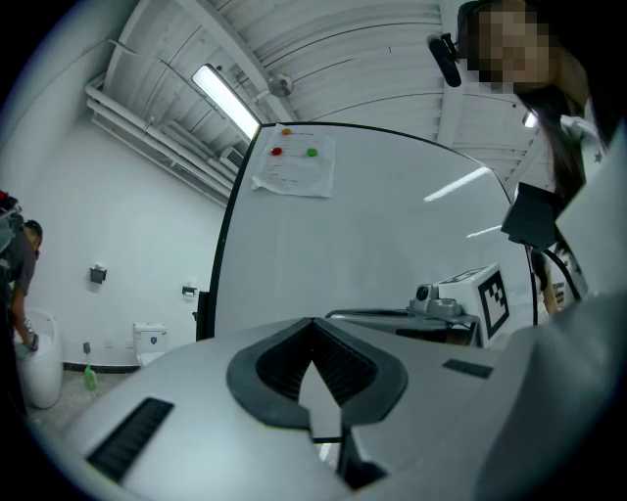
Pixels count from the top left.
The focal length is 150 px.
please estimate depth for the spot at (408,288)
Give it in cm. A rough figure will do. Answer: About 27 cm
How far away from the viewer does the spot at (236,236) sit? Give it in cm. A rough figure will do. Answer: About 30 cm
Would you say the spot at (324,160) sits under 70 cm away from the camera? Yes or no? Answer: Yes
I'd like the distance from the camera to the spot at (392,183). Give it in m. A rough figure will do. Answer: About 0.34 m
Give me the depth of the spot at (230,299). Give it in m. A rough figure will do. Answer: About 0.26 m
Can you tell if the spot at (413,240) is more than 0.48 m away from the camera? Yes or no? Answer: No
